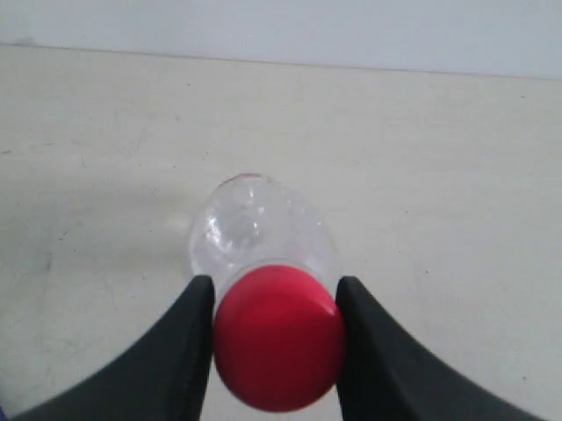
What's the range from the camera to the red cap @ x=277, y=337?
9.2 cm
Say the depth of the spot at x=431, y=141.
39.5 cm
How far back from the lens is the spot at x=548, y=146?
40.6 cm
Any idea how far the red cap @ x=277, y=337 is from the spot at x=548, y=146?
40.8 cm
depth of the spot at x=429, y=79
43.4 cm
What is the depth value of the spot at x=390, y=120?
40.3 cm
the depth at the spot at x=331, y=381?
9.5 cm
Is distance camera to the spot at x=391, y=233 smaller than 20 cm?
nope
